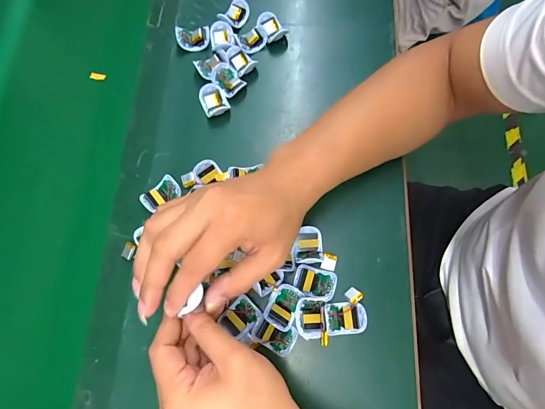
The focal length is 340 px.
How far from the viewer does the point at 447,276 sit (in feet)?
1.452

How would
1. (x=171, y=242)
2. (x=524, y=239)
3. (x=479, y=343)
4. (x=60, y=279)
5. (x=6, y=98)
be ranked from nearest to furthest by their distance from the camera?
(x=171, y=242)
(x=524, y=239)
(x=479, y=343)
(x=6, y=98)
(x=60, y=279)

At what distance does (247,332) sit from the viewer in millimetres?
347

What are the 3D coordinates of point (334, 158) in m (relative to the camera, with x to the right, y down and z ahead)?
(0.056, -0.041, 0.310)

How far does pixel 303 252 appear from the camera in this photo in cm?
37.0

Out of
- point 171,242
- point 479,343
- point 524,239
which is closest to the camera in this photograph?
point 171,242

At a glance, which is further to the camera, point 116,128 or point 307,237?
point 116,128

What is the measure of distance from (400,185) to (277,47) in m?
0.244

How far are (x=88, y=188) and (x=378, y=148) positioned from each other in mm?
832

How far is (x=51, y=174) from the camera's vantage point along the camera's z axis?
2.854ft

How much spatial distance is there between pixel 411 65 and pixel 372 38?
0.465ft

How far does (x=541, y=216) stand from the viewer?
285 mm

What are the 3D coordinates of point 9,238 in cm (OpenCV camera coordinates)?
(-62.0, 8.1, 81.3)

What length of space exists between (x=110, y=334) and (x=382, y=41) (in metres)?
0.485

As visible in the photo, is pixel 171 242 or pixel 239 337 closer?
pixel 171 242

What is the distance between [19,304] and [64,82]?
51.9 cm

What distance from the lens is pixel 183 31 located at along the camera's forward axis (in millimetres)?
450

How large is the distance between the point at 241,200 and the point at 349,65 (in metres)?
0.292

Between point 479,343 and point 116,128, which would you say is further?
point 116,128

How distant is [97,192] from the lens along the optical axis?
93.5 cm

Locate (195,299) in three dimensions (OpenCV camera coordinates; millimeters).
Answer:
(-59, 73, 262)

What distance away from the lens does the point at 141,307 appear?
0.253m

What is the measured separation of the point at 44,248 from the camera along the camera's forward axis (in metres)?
0.859
